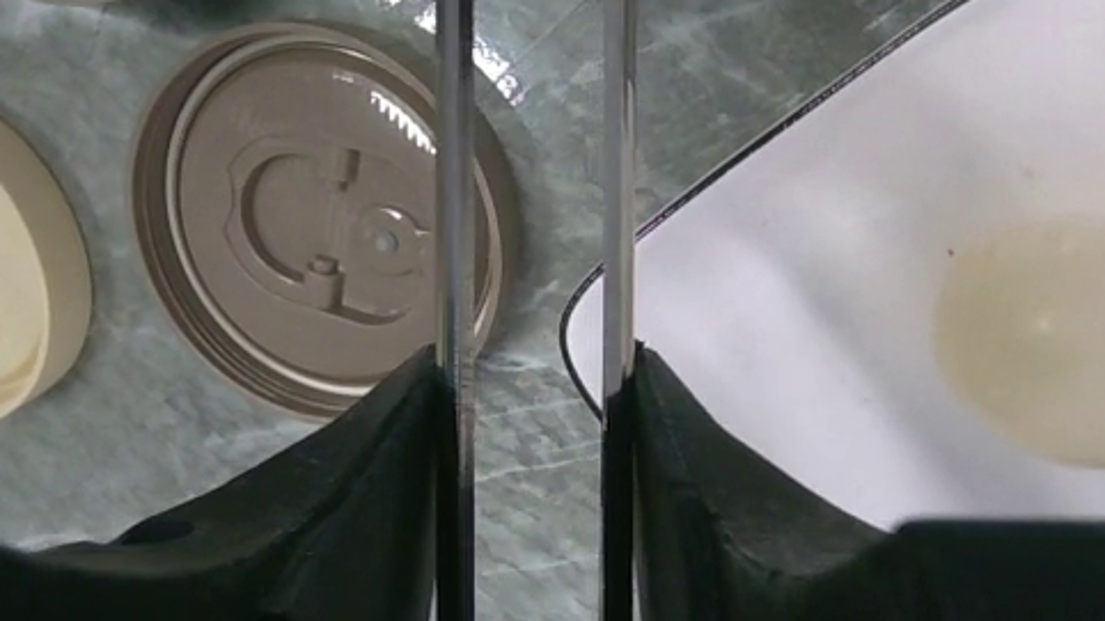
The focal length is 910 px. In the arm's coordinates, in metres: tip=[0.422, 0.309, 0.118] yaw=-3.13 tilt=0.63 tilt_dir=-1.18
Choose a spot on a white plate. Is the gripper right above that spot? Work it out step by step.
White plate: pixel (1069, 92)
Spot straight below the gripper: (628, 245)
Gap right in the image ≈ 0.092 m
Gap up in the image ≈ 0.038 m
Image right, in the arm's axes = (cos(yaw), sin(yaw)) = (cos(-3.13), sin(-3.13)) = (-1.000, -0.012)
Image up, in the arm's axes = (-sin(yaw), cos(yaw)) = (0.012, -1.000)
Move = gap right × image right + gap up × image up = 0.092 × (-1.000, -0.012) + 0.038 × (0.012, -1.000) = (-0.092, -0.039) m
Goal = tip + move = (0.422, 0.309) + (-0.092, -0.039) = (0.330, 0.270) m
Length of the move = √((-0.092)² + (-0.039)²) = 0.100 m
Lined up (within 0.02 m)? 0.100 ≥ 0.02, so no
